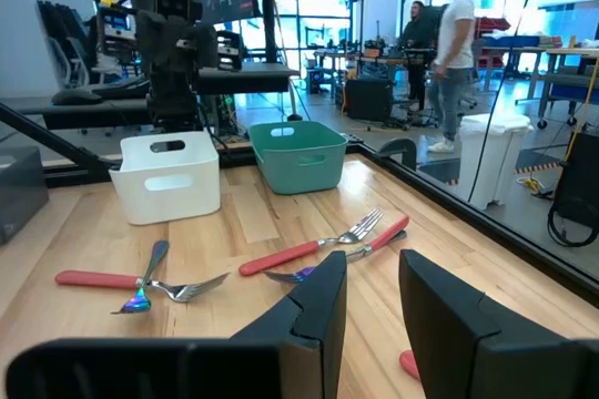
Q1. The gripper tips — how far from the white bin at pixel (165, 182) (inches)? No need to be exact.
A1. Around 17 inches.

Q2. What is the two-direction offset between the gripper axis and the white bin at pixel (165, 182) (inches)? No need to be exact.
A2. Left 10 inches, down 3 inches.

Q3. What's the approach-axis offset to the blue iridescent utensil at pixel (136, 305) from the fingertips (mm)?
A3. Around 172 millimetres.

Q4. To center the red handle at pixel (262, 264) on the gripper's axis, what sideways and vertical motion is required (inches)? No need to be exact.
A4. Left 4 inches, down 6 inches.

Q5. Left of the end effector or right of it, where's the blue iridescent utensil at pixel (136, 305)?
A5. Left.

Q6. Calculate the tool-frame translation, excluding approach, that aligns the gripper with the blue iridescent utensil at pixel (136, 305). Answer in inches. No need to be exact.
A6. Left 8 inches, down 6 inches.

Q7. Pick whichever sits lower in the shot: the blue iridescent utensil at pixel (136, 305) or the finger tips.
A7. The blue iridescent utensil at pixel (136, 305).

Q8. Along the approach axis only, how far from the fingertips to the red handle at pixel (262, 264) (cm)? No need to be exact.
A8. Around 25 centimetres.

